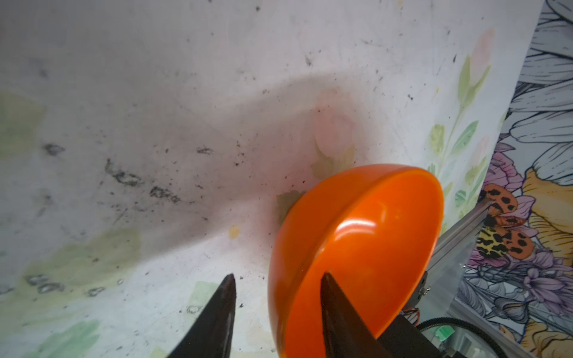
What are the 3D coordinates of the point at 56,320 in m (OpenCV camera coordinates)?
(-0.098, 0.062, 0.089)

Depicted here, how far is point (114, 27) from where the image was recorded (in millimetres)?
69

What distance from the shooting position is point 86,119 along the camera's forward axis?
0.238 ft

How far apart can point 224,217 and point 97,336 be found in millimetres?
81

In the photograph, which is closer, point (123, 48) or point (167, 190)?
point (123, 48)

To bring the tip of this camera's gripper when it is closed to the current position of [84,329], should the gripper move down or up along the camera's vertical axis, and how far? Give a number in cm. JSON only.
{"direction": "down", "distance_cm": 1.9}

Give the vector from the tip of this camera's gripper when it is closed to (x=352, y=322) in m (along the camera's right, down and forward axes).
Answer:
(0.025, -0.004, -0.026)

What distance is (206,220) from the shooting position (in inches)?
4.24

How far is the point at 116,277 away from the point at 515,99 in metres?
0.52

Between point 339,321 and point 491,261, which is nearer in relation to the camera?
point 339,321

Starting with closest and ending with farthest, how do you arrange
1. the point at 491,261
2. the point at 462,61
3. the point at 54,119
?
1. the point at 54,119
2. the point at 462,61
3. the point at 491,261

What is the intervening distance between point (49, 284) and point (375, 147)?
0.644 feet

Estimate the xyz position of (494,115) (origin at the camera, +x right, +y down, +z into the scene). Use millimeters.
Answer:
(273, -67, 255)

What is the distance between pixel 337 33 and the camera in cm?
11.0

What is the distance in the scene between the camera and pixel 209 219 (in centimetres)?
10.9

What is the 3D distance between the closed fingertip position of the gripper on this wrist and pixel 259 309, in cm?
7.6

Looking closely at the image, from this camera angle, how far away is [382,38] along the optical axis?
12.7cm

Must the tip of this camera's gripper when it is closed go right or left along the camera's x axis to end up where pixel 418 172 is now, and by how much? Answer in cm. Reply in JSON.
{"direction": "right", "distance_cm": 6.2}

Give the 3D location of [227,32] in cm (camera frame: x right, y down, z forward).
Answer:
(-2.2, -5.5, 8.5)

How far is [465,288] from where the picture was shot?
1.552ft

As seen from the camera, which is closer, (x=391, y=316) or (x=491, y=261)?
(x=391, y=316)

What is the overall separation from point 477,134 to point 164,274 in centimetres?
34.9

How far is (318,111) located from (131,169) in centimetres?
9.8

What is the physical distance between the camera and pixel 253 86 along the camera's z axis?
98mm

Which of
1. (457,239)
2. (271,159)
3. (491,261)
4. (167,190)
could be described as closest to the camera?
(167,190)

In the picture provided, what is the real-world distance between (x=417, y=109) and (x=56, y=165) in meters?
0.22

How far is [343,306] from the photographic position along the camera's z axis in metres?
0.07
